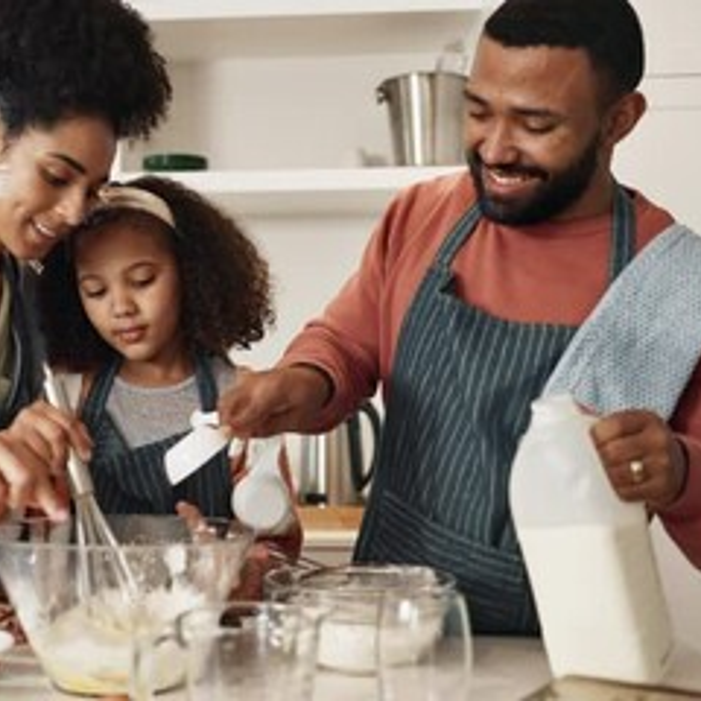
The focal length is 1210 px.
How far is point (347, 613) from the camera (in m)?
0.846
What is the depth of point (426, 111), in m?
2.244
